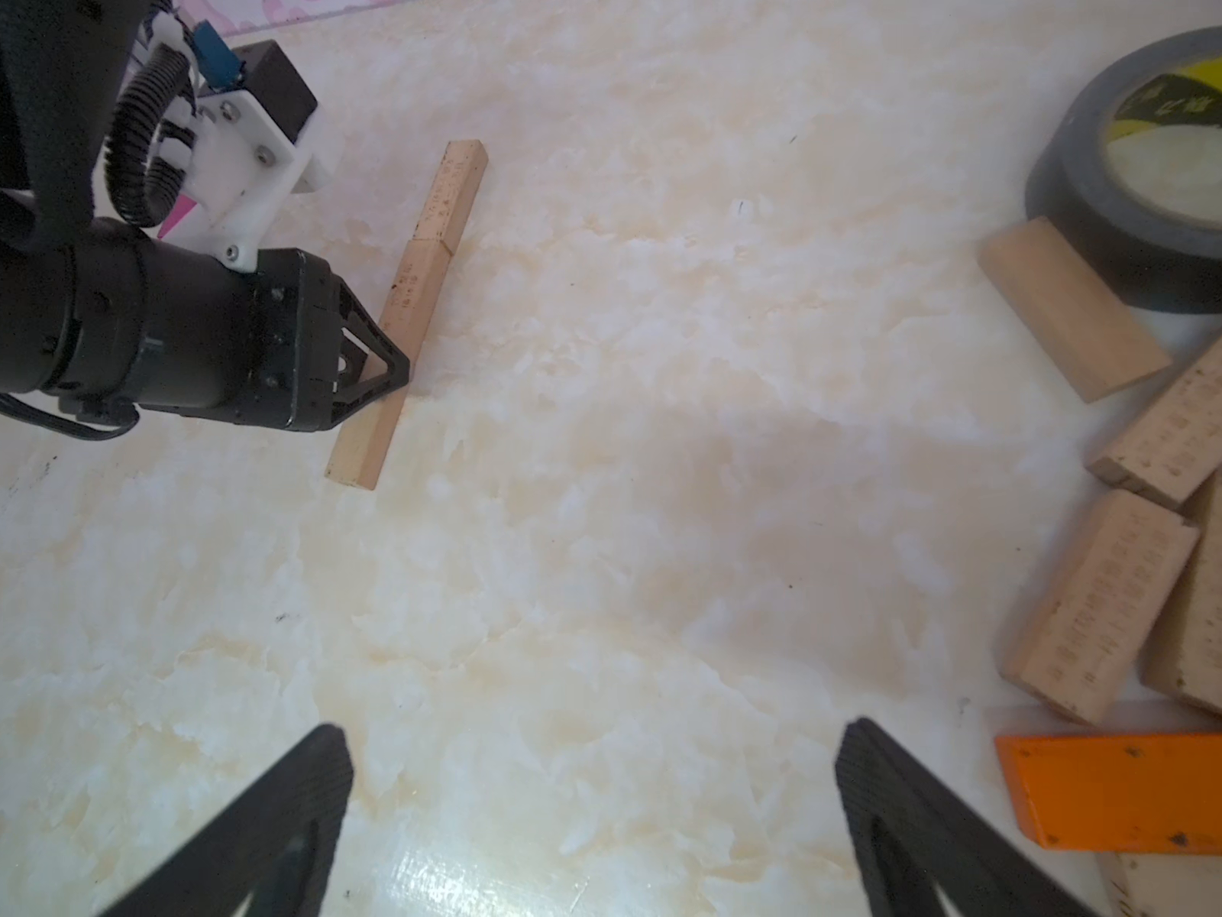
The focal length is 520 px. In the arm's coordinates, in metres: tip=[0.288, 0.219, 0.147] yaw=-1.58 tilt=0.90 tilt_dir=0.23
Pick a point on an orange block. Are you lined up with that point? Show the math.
Orange block: at (1157, 787)
Where the gripper would land if lowered vertically: (679, 721)
Gap right in the picture ≈ 0.148 m
Gap up in the picture ≈ -0.015 m
Picture right, in the arm's axes = (cos(yaw), sin(yaw)) = (cos(-1.58), sin(-1.58)) = (-0.009, -1.000)
Picture up, in the arm's axes = (-sin(yaw), cos(yaw)) = (1.000, -0.009)
Move = gap right × picture right + gap up × picture up = 0.148 × (-0.009, -1.000) + (-0.015) × (1.000, -0.009) = (-0.016, -0.148) m
New position = tip + move = (0.288, 0.219) + (-0.016, -0.148) = (0.272, 0.071) m
Distance to move = √((-0.016)² + (-0.148)²) = 0.149 m
Lined up (within 0.02 m)? 0.149 ≥ 0.02, so no
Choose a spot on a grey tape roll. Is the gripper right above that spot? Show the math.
Grey tape roll: at (1190, 183)
Where the gripper would land if lowered vertically: (679, 721)
Gap right in the picture ≈ 0.235 m
Gap up in the picture ≈ 0.201 m
Picture right, in the arm's axes = (cos(yaw), sin(yaw)) = (cos(-1.58), sin(-1.58)) = (-0.009, -1.000)
Picture up, in the arm's axes = (-sin(yaw), cos(yaw)) = (1.000, -0.009)
Move = gap right × picture right + gap up × picture up = 0.235 × (-0.009, -1.000) + 0.201 × (1.000, -0.009) = (0.199, -0.237) m
New position = tip + move = (0.288, 0.219) + (0.199, -0.237) = (0.487, -0.018) m
Distance to move = √(0.199² + (-0.237)²) = 0.309 m
Lined up (within 0.02 m)? 0.309 ≥ 0.02, so no
